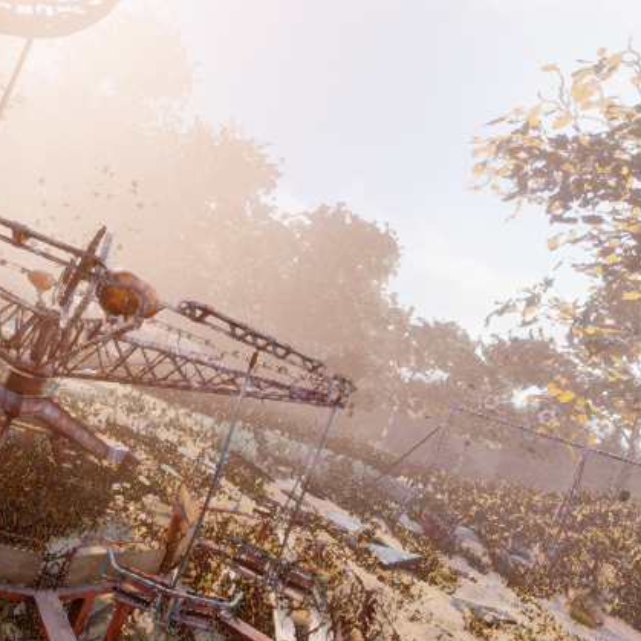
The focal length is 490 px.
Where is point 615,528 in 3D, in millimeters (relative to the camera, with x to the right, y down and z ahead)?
(17144, 12431, 31252)

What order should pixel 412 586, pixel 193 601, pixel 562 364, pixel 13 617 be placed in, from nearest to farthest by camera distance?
pixel 193 601
pixel 13 617
pixel 412 586
pixel 562 364

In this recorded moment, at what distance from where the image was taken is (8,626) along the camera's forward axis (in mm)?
5315

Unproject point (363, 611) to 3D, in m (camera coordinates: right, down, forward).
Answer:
(0.73, 5.38, 9.00)

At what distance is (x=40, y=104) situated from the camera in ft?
184

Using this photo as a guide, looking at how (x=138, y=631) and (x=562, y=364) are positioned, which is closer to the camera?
(x=138, y=631)

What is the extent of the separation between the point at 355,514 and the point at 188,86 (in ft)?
219

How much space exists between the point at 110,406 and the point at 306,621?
516 inches

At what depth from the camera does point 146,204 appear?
2443 inches

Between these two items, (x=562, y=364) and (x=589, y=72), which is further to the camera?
(x=562, y=364)

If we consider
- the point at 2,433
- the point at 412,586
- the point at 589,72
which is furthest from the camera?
the point at 589,72

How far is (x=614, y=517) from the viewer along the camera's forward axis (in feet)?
107

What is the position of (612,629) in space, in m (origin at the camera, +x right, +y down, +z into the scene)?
(10.98, 11.91, 20.03)

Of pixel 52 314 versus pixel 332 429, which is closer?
pixel 52 314

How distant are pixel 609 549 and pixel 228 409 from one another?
824 inches

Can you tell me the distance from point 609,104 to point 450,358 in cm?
4982

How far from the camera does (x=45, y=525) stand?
7.20 metres

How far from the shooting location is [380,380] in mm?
68412

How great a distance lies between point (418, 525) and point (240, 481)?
12195 millimetres

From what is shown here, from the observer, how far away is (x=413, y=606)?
1159 cm

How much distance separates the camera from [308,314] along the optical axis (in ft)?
218

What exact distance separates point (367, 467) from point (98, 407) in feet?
64.3

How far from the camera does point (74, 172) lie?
58.7 meters
